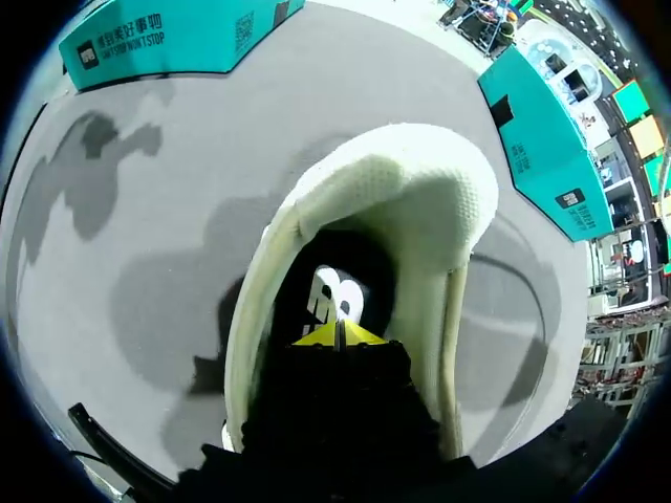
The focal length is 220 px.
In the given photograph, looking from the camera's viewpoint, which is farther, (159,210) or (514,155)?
(514,155)

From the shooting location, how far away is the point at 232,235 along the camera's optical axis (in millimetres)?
140

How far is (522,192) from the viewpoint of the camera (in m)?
0.249

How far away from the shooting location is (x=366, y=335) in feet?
0.294

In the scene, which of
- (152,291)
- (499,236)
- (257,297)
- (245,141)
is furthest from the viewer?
(499,236)

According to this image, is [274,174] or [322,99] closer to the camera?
[274,174]

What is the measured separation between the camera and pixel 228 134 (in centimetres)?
15.3

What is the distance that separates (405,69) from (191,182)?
12.21 inches

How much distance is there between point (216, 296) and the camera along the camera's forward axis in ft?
0.423

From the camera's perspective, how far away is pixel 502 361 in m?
0.183

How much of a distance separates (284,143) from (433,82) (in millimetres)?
265

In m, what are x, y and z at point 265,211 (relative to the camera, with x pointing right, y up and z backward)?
(-0.053, 0.021, -0.150)

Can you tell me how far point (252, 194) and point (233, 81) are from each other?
14.0 centimetres

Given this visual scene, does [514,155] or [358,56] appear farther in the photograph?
[514,155]

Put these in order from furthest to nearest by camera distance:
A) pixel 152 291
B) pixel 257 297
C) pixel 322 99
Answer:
pixel 322 99, pixel 152 291, pixel 257 297

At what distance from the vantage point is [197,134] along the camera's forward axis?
145 millimetres

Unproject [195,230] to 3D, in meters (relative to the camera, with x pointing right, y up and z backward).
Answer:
(-0.102, 0.008, -0.133)

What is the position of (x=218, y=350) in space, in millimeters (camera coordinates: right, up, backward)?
(-82, -74, -121)

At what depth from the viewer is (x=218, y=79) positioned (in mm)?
161

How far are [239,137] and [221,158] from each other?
2.4 cm

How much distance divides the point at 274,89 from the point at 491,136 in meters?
0.318

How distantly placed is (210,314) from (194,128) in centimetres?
15.5

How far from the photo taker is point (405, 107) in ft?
0.707
